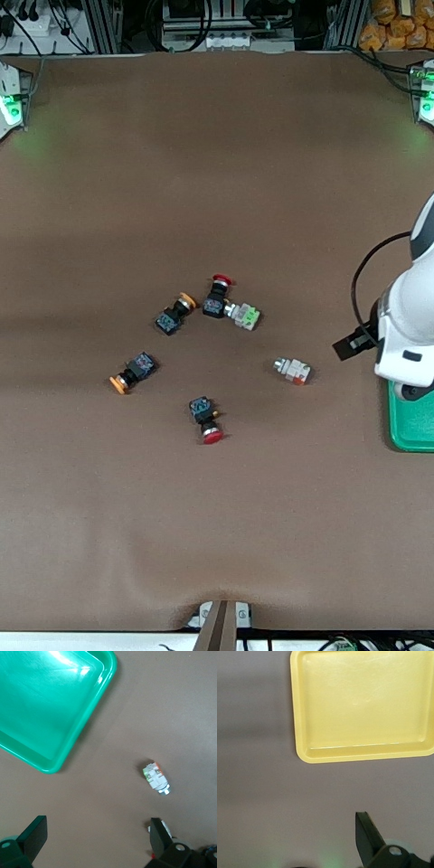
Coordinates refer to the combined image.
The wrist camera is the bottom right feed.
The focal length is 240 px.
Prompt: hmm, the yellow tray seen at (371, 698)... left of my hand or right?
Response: right

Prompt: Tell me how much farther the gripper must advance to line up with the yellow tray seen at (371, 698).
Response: 0.377 meters

